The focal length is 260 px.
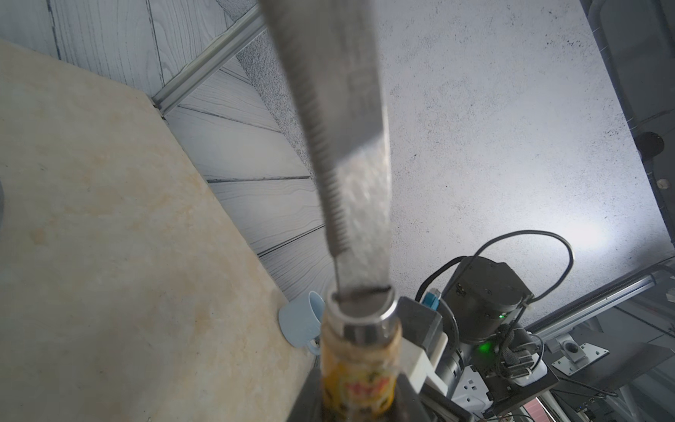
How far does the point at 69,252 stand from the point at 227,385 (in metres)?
0.256

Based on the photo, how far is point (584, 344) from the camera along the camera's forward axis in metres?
0.619

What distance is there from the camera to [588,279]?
62.0 cm

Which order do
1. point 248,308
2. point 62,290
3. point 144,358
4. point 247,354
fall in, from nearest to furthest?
point 62,290 < point 144,358 < point 247,354 < point 248,308

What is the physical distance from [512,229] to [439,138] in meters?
0.284

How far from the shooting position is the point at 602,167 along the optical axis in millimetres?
589

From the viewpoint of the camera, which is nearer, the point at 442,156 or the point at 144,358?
the point at 144,358

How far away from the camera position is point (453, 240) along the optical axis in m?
0.649

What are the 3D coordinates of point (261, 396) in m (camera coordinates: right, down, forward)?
(-0.129, 0.296, 0.421)

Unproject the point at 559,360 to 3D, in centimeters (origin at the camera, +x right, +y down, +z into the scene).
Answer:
(59.0, 37.0, 62.4)

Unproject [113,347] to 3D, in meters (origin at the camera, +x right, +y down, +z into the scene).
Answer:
(-0.246, 0.141, 0.284)

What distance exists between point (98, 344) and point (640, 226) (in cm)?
105.6

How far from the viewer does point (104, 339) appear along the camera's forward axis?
0.281m

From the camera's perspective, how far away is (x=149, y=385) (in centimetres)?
29.1

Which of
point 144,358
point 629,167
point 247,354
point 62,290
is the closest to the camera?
point 62,290

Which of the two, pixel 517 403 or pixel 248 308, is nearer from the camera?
pixel 517 403

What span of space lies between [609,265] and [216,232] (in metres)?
0.959

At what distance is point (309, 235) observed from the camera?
27.18 inches

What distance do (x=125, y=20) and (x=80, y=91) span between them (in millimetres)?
140

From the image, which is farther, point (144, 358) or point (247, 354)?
point (247, 354)

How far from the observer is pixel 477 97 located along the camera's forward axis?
60.6 centimetres

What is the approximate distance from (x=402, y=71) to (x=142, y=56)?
544 mm

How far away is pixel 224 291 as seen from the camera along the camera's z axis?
482mm
